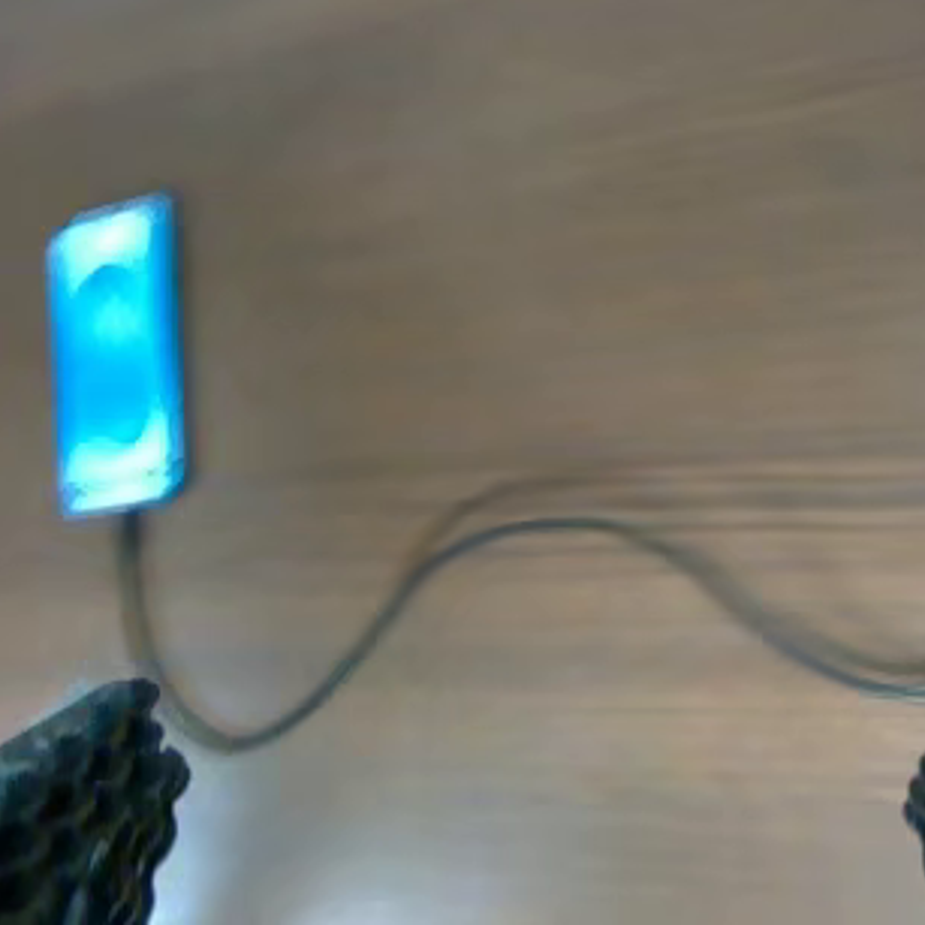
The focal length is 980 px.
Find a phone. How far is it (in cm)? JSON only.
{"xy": [109, 251], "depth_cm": 53.1}
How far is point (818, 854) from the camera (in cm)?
39.0
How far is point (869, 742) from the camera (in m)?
0.389
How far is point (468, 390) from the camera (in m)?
0.463
